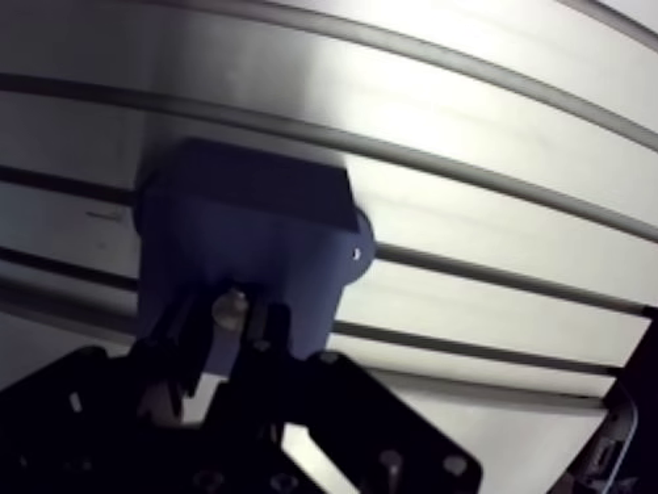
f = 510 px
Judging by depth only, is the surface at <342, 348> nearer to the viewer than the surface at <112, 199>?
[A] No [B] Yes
A
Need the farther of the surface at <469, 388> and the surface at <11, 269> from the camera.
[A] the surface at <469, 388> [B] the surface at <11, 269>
A
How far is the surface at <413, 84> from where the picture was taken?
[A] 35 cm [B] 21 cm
B
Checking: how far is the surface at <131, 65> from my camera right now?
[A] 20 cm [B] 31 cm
A
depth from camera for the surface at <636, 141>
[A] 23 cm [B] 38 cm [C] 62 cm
A
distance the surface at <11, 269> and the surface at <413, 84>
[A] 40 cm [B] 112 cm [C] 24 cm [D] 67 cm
C
